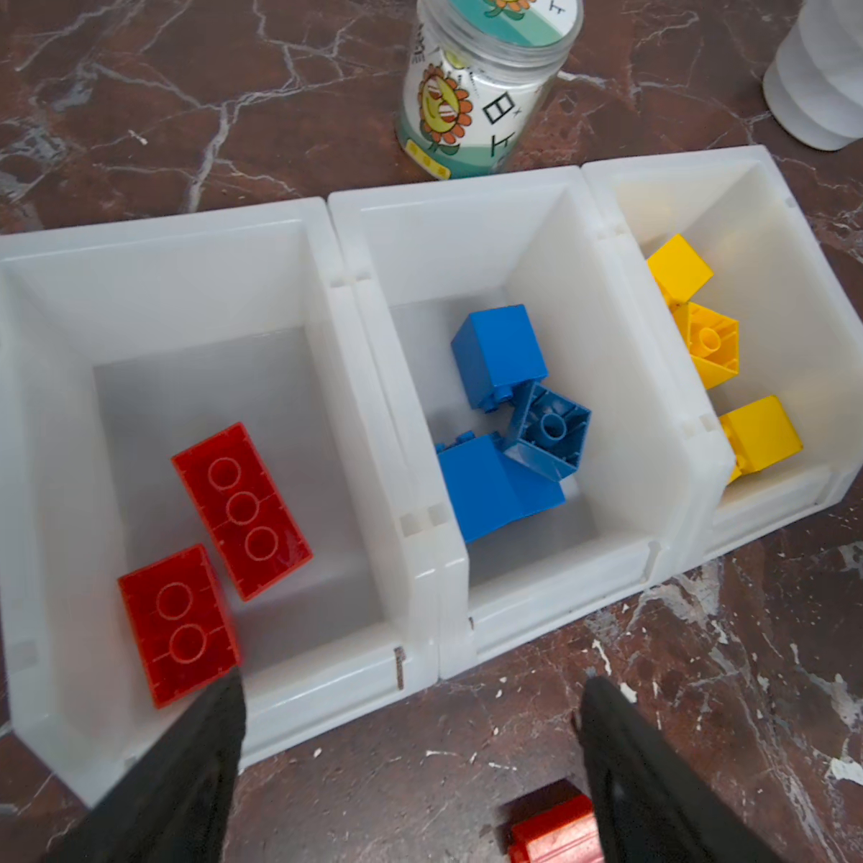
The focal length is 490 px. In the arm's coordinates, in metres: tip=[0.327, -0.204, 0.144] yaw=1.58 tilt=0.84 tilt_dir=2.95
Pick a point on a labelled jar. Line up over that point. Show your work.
Labelled jar: pixel (487, 52)
Going straight down, the gripper lands at: (351, 666)
Error right in the picture ≈ 0.052 m
Error up in the picture ≈ 0.255 m
Picture right, in the arm's axes = (cos(yaw), sin(yaw)) = (cos(1.58), sin(1.58)) = (-0.009, 1.000)
Picture up, in the arm's axes = (-sin(yaw), cos(yaw)) = (-1.000, -0.009)
Move = error right * picture right + error up * picture up = 0.052 * (-0.009, 1.000) + 0.255 * (-1.000, -0.009) = (-0.255, 0.050) m
Target = tip + move = (0.327, -0.204) + (-0.255, 0.050) = (0.072, -0.154) m
Distance to move = sqrt((-0.255)^2 + 0.050^2) = 0.260 m
Lined up already (within 0.02 m)? 0.260 >= 0.02, so no
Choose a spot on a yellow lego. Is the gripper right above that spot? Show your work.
Yellow lego: pixel (761, 433)
Going straight down, the gripper lands at: (351, 666)
Error right in the picture ≈ 0.219 m
Error up in the picture ≈ 0.102 m
Picture right, in the arm's axes = (cos(yaw), sin(yaw)) = (cos(1.58), sin(1.58)) = (-0.009, 1.000)
Picture up, in the arm's axes = (-sin(yaw), cos(yaw)) = (-1.000, -0.009)
Move = error right * picture right + error up * picture up = 0.219 * (-0.009, 1.000) + 0.102 * (-1.000, -0.009) = (-0.104, 0.218) m
Target = tip + move = (0.327, -0.204) + (-0.104, 0.218) = (0.223, 0.014) m
Distance to move = sqrt((-0.104)^2 + 0.218^2) = 0.242 m
Lined up (within 0.02 m)? 0.242 >= 0.02, so no
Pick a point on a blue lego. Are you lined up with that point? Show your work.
Blue lego: pixel (497, 352)
Going straight down, the gripper lands at: (351, 666)
Error right in the picture ≈ 0.068 m
Error up in the picture ≈ 0.130 m
Picture right, in the arm's axes = (cos(yaw), sin(yaw)) = (cos(1.58), sin(1.58)) = (-0.009, 1.000)
Picture up, in the arm's axes = (-sin(yaw), cos(yaw)) = (-1.000, -0.009)
Move = error right * picture right + error up * picture up = 0.068 * (-0.009, 1.000) + 0.130 * (-1.000, -0.009) = (-0.131, 0.067) m
Target = tip + move = (0.327, -0.204) + (-0.131, 0.067) = (0.196, -0.137) m
Distance to move = sqrt((-0.131)^2 + 0.067^2) = 0.147 m
Lined up (within 0.02 m)? 0.147 >= 0.02, so no
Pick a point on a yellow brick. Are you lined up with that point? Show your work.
Yellow brick: pixel (708, 331)
Going straight down, the gripper lands at: (351, 666)
Error right in the picture ≈ 0.188 m
Error up in the picture ≈ 0.151 m
Picture right, in the arm's axes = (cos(yaw), sin(yaw)) = (cos(1.58), sin(1.58)) = (-0.009, 1.000)
Picture up, in the arm's axes = (-sin(yaw), cos(yaw)) = (-1.000, -0.009)
Move = error right * picture right + error up * picture up = 0.188 * (-0.009, 1.000) + 0.151 * (-1.000, -0.009) = (-0.153, 0.187) m
Target = tip + move = (0.327, -0.204) + (-0.153, 0.187) = (0.174, -0.017) m
Distance to move = sqrt((-0.153)^2 + 0.187^2) = 0.242 m
Lined up (within 0.02 m)? 0.242 >= 0.02, so no
